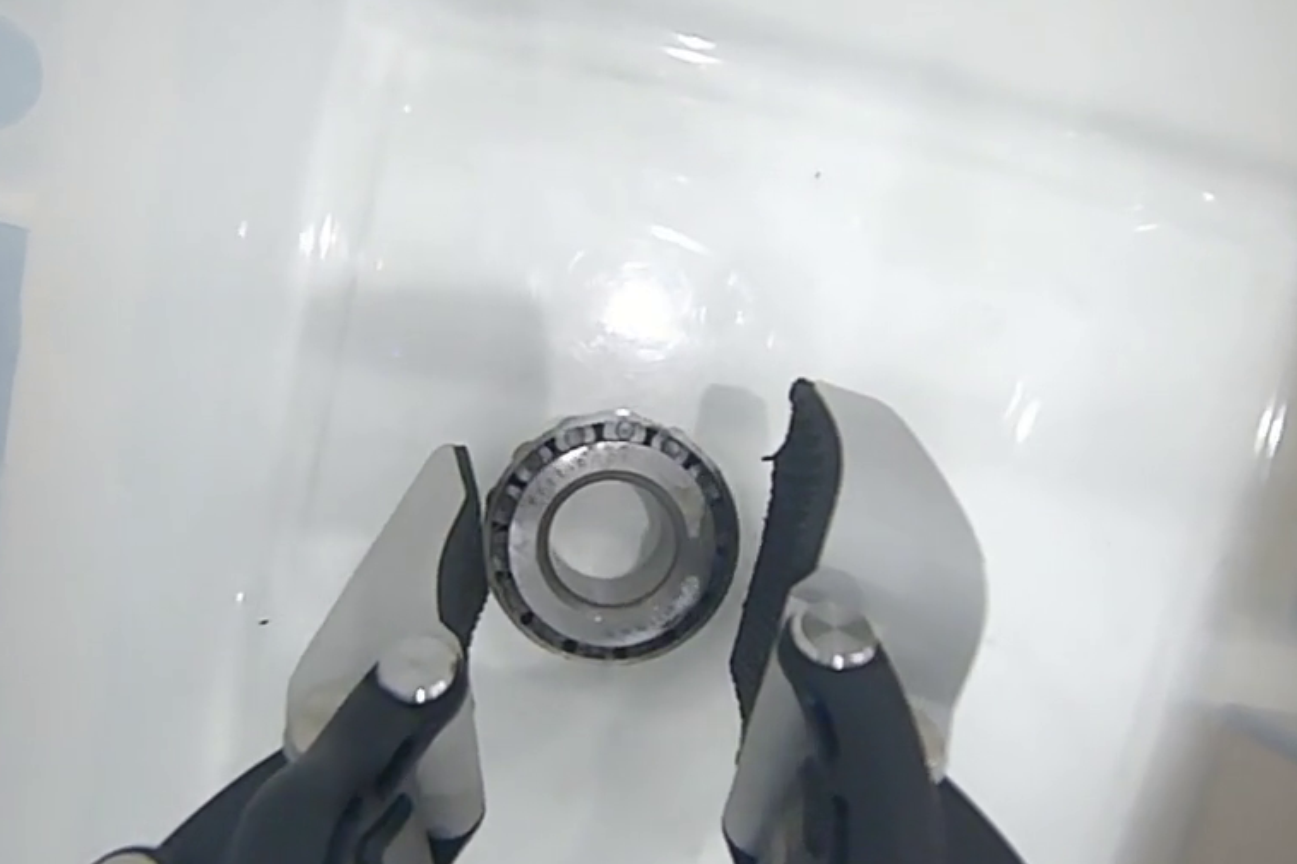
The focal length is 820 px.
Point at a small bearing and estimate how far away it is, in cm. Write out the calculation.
Location: (610, 562)
Endpoints: (613, 414), (613, 661)
Size in the image = 661 − 414 = 247 px
True size ≈ 3.7 cm
Depth = focal length × true size / size in the image = 820 × 3.7 / 247 = 12.3 cm
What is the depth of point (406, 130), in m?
0.127
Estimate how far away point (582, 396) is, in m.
0.133
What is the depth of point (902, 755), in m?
0.073
